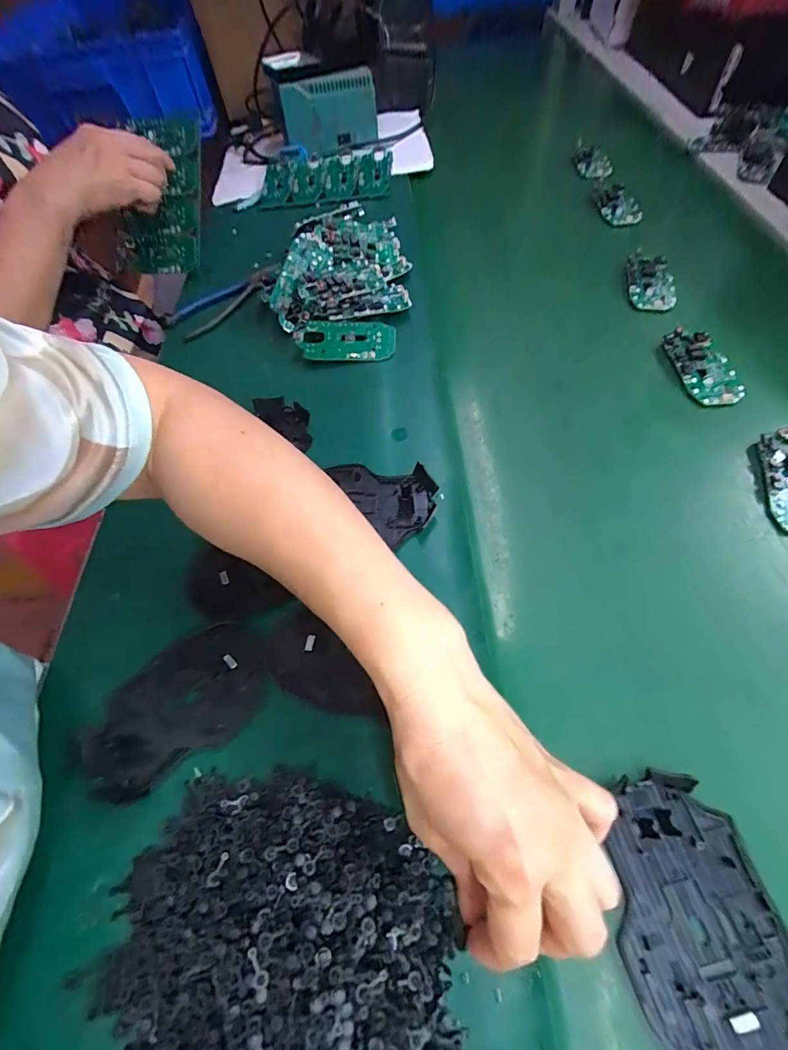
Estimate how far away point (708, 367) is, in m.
0.39
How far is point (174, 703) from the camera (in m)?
0.28
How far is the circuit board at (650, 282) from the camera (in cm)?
47.3
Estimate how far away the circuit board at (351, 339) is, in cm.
44.4
